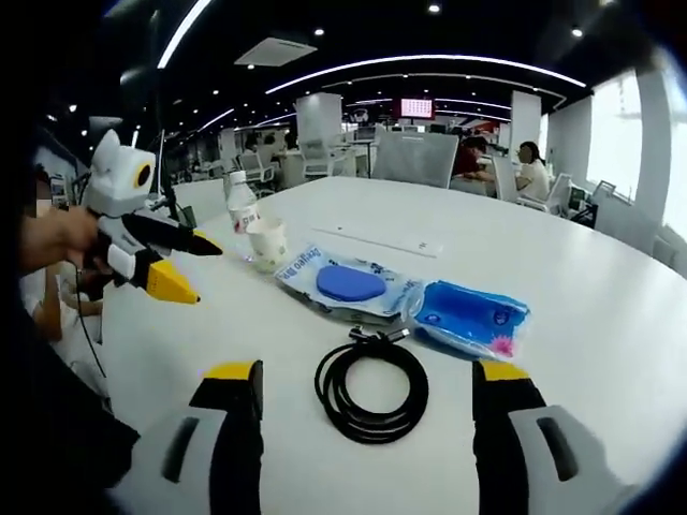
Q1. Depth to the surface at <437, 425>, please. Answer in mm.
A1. 105 millimeters

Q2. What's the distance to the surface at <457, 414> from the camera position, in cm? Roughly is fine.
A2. 11 centimeters

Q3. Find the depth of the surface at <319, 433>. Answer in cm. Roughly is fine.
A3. 11 centimeters

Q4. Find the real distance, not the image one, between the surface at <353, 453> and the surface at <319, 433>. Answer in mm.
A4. 24 millimeters

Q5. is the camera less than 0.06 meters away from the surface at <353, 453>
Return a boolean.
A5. false

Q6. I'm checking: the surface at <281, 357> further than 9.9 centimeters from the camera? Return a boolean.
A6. true

